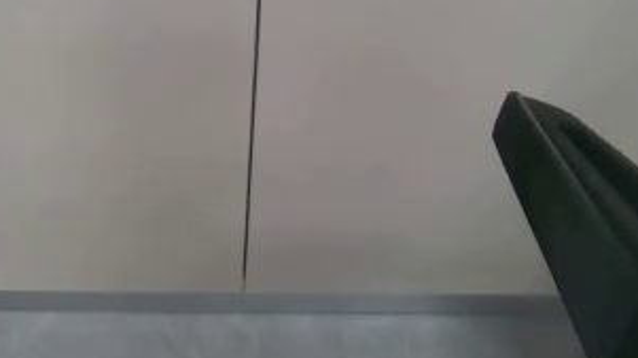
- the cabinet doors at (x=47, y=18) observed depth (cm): 48.5
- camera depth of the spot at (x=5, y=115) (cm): 54.1
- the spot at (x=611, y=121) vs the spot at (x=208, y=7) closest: spot at (x=208, y=7)
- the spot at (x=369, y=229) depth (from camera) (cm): 69.9
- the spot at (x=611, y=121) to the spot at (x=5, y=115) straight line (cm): 51.9
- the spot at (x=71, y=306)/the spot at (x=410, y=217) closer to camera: spot at (x=410, y=217)
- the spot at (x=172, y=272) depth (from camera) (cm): 71.4
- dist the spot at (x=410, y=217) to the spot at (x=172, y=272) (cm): 25.1
